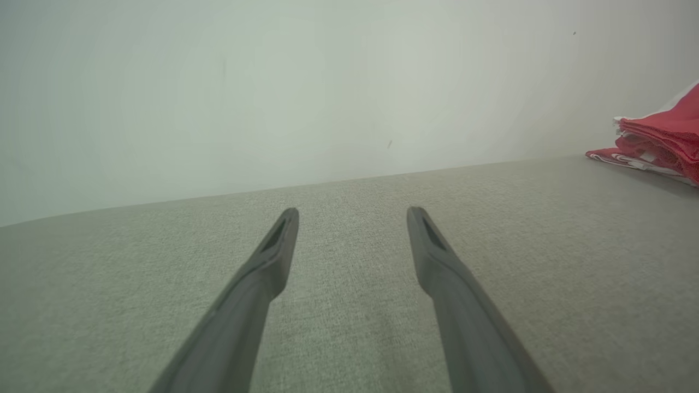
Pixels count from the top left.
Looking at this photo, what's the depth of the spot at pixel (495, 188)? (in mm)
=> 298
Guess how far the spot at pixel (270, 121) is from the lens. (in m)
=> 0.438
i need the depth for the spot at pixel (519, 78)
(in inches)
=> 20.2
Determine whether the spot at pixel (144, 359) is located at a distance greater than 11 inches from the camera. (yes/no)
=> No.
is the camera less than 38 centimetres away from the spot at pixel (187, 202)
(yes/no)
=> Yes.
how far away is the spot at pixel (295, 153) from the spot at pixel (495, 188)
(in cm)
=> 32.4
